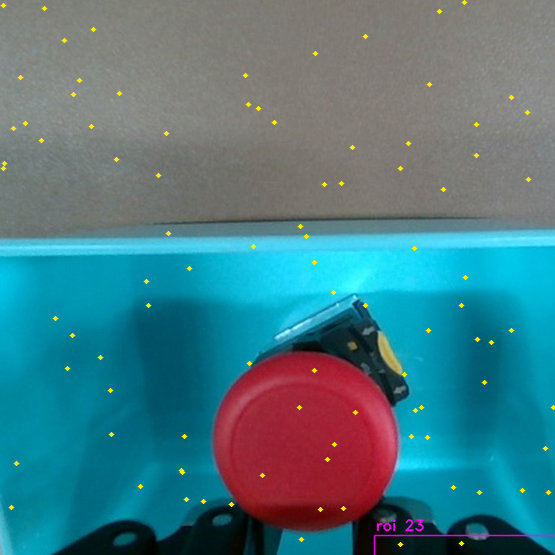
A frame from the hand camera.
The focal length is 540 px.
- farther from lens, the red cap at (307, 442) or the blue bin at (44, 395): The blue bin
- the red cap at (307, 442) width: 37 mm
